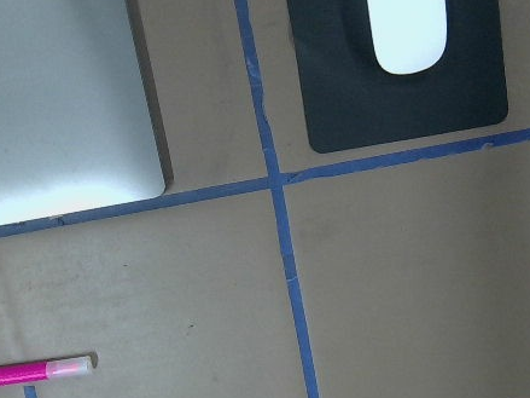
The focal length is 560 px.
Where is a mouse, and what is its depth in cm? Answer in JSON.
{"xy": [406, 9], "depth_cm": 43.4}
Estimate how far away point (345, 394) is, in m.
0.507
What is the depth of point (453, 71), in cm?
45.4
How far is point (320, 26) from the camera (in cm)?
44.5
